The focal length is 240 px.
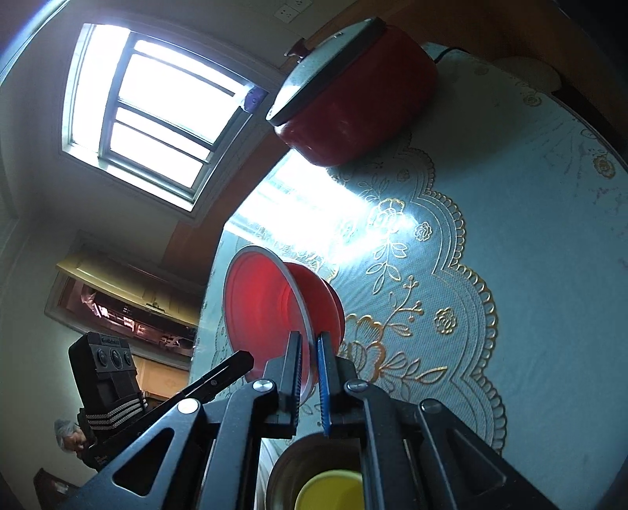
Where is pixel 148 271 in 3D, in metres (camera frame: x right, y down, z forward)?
(-1.769, -0.027, 2.232)

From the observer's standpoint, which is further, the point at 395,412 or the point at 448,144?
the point at 448,144

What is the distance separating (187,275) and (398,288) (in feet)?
8.83

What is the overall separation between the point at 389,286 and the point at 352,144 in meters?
0.22

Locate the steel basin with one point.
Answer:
(309, 466)

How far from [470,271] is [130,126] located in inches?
75.44

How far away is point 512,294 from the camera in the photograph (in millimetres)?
128

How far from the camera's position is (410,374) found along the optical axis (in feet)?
0.56

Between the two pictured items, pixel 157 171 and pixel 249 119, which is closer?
pixel 249 119

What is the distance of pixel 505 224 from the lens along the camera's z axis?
0.14 m

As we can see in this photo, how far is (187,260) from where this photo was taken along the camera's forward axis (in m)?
2.26

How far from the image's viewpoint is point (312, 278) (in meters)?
0.15

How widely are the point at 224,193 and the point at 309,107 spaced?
1.44m

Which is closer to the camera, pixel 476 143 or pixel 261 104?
pixel 476 143

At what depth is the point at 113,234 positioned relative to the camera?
186.8cm

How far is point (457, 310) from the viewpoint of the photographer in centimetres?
16.1

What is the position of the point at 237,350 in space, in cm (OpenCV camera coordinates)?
(-6.2, 6.7, 19.5)

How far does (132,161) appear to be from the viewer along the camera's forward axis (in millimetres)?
1362
